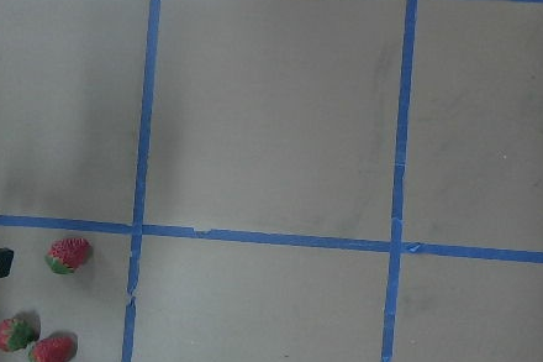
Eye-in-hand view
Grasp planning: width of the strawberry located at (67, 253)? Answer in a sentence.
I'd estimate 3.7 cm.
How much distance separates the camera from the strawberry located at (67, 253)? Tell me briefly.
Roughly 52.1 cm from the viewpoint.
